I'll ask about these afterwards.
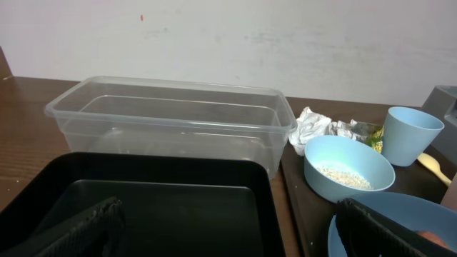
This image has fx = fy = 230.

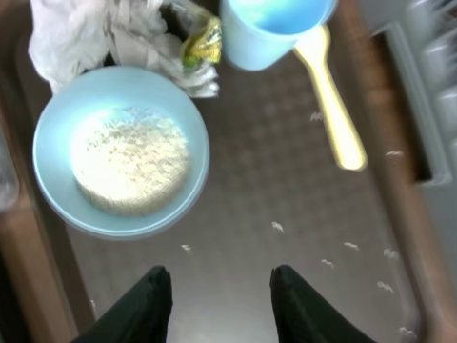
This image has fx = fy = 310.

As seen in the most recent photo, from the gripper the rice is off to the left.
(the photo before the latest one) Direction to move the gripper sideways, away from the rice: left.
